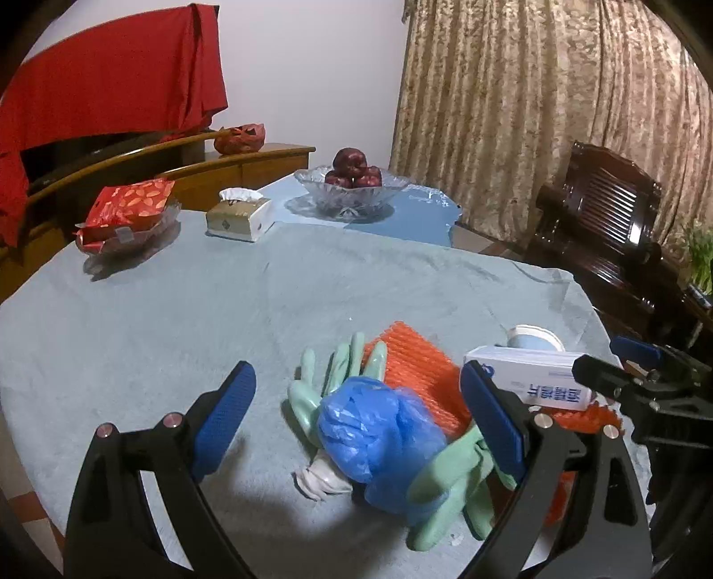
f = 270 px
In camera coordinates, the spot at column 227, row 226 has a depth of 18.1 in.
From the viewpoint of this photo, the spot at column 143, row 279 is 13.8 in away.
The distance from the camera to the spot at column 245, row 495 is 5.8 in.
